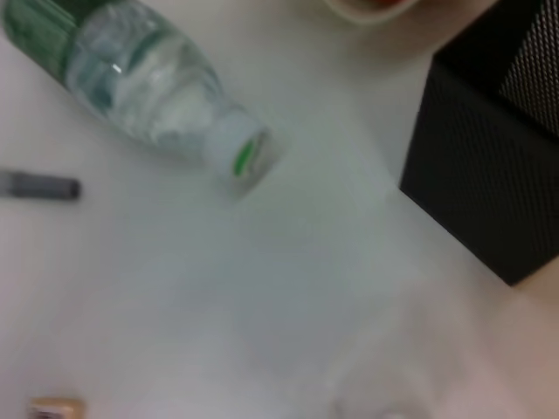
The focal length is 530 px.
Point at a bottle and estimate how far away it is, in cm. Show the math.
Position in the image: (149, 87)
Edges: (103, 118), (178, 31)
Apparent size = √((178 - 103)² + (118 - 31)²) = 115 px
Real size ≈ 5.6 cm
Depth = focal length · real size / apparent size = 530 · 5.6 / 115 = 25.8 cm
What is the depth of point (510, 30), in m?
0.165
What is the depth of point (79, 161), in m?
0.285
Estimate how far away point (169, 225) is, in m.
0.268
